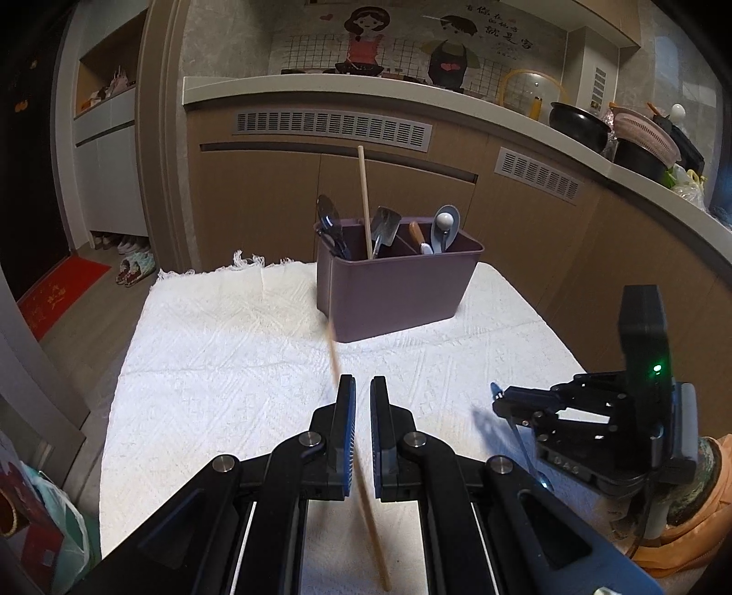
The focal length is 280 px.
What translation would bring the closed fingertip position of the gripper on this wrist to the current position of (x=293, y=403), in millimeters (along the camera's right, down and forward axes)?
(-65, 50, 112)

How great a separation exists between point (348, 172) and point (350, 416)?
2.531ft

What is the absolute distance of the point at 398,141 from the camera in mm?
652

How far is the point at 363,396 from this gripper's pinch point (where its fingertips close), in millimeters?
139

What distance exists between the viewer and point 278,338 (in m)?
0.299

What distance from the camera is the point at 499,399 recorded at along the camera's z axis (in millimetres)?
212

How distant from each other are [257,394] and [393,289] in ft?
0.551

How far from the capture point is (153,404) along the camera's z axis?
0.206 m

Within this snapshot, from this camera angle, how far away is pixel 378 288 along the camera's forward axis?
0.898ft

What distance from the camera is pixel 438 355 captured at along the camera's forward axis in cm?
31.4

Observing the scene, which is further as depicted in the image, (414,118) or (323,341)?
(414,118)

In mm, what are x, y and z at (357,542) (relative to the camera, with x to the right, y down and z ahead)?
(-5, 169, 156)

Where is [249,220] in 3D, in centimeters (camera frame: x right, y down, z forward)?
(-39.6, -31.3, 87.6)

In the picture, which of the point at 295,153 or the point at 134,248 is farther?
the point at 134,248

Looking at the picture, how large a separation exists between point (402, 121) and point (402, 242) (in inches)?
20.48

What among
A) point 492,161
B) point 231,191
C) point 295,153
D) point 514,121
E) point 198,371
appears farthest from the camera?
point 231,191

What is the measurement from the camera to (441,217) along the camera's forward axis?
0.333 metres

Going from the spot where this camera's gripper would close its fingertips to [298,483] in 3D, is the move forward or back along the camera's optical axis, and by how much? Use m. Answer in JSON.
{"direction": "back", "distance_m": 0.069}

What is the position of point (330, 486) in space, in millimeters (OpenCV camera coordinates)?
(-9, 47, 65)

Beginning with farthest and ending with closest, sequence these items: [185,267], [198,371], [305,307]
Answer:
[185,267] → [305,307] → [198,371]

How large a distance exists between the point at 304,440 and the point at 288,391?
0.185 metres

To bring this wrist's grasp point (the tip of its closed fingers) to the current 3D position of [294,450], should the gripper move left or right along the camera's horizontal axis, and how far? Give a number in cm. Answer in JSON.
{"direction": "left", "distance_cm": 2.0}

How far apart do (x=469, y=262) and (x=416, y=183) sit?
507 millimetres

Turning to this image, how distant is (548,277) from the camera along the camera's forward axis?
80.5 cm

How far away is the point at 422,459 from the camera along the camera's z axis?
70 millimetres

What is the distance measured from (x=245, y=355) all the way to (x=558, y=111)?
103.8 centimetres

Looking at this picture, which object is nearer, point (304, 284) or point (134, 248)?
point (304, 284)
